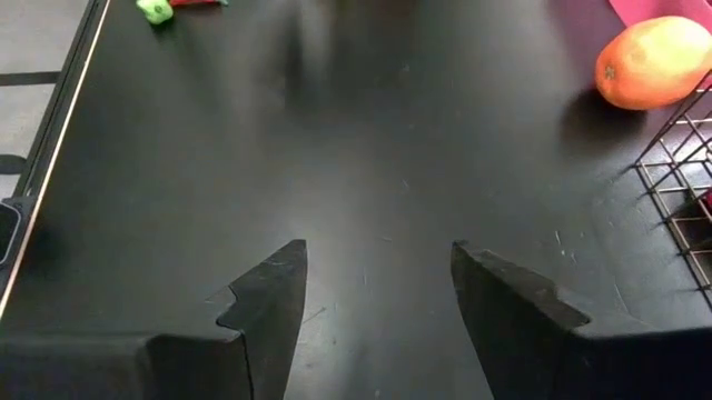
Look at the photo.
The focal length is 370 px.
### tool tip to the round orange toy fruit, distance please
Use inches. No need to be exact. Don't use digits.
twelve inches

